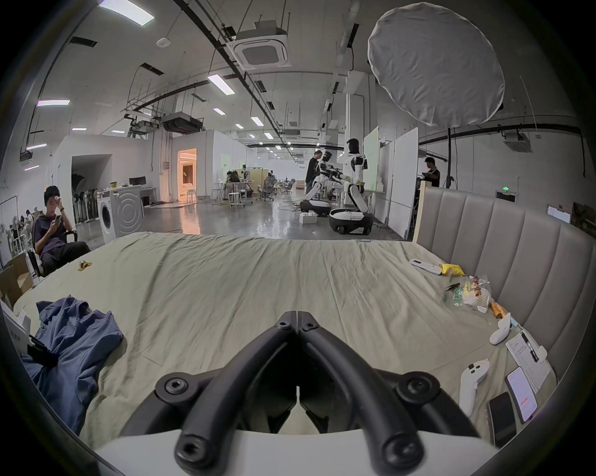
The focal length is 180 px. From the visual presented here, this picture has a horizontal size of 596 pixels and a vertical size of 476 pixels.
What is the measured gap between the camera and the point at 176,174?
589.2cm

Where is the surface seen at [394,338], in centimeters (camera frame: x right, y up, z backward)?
(21.2, -22.0, -31.0)

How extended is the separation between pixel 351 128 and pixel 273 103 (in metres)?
3.654

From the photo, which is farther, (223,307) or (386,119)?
(386,119)

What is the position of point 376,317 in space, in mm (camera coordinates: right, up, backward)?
(192, -195, -380)

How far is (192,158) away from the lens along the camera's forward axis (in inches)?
232.12

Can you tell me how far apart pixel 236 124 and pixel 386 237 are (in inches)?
293.97

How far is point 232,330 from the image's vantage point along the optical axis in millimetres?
326

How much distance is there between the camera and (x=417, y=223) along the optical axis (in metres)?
0.903

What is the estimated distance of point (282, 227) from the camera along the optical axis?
10.288ft

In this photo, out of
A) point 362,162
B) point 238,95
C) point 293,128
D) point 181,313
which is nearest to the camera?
point 181,313

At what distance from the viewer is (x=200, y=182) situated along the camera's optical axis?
19.845ft

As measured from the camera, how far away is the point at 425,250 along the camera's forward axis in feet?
2.568

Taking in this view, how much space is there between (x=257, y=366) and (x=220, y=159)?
298.88 inches

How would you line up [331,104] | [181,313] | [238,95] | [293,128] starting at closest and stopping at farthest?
[181,313] → [238,95] → [331,104] → [293,128]

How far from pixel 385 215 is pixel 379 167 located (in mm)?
1201

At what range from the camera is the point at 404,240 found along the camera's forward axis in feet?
7.729

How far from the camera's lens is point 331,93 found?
190.44 inches

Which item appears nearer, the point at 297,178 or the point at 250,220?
the point at 250,220

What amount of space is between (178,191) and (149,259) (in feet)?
23.805

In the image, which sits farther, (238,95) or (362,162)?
(238,95)

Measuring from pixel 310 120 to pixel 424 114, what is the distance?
7.280 meters

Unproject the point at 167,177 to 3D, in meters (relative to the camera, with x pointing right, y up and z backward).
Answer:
(-5.489, 2.584, -5.803)
